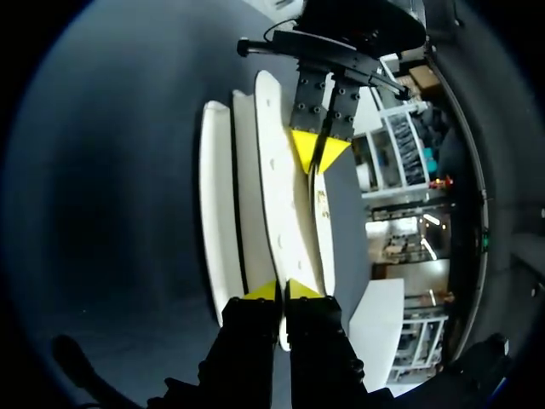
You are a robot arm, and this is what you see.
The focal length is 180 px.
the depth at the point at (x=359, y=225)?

54.7cm

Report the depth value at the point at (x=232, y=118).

14.7cm

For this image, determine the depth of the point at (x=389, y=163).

228.1cm

